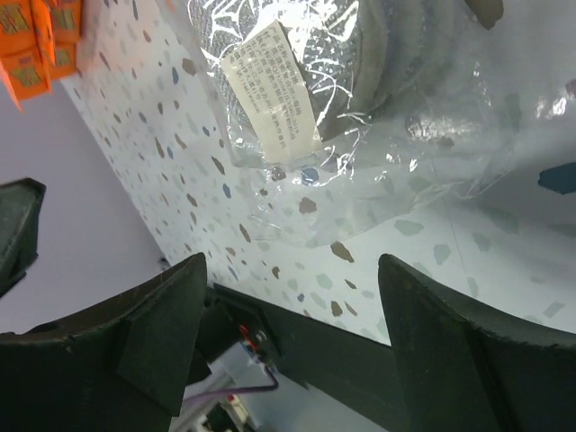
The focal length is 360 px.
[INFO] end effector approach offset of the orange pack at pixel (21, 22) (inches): 11
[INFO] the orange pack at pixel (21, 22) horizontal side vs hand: left
